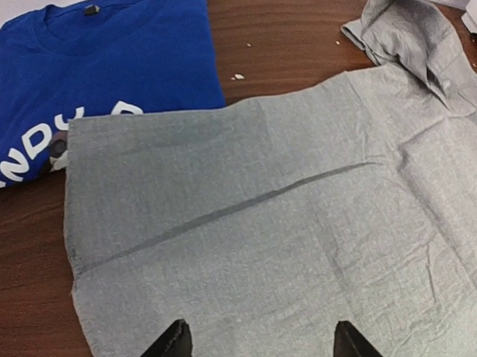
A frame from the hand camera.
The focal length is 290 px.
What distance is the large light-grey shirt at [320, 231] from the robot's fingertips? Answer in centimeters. 15 cm
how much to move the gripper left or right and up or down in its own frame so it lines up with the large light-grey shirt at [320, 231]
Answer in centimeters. 5 cm right / 4 cm down
